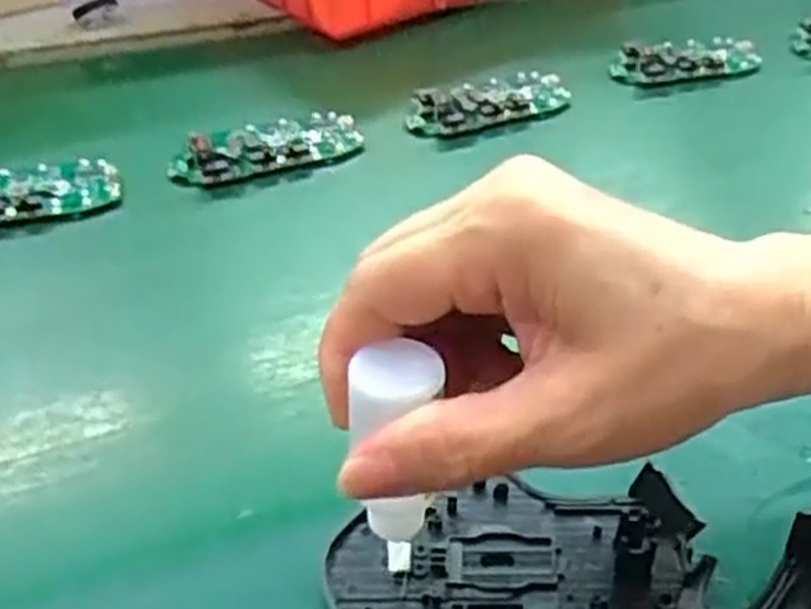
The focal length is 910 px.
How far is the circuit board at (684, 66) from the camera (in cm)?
57.2
